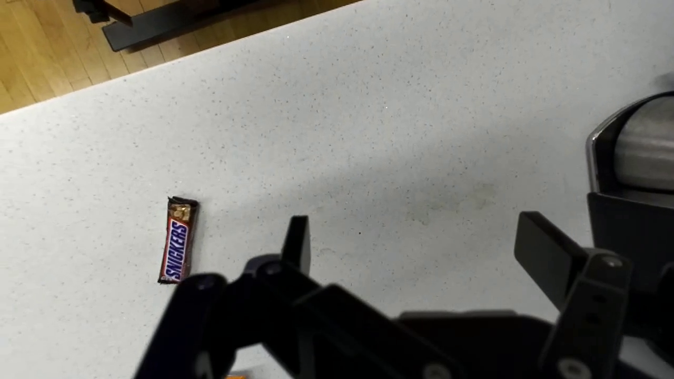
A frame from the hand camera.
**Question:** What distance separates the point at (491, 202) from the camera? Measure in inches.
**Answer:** About 22.1 inches

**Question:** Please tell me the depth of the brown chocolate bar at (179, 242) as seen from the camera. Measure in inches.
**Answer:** About 18.6 inches

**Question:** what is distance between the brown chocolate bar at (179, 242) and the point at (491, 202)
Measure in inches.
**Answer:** About 16.9 inches

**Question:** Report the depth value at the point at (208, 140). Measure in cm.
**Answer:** About 47.2 centimetres

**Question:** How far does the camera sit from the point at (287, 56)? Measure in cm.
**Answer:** About 46.6 centimetres

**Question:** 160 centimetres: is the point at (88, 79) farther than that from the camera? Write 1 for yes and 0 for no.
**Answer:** 0

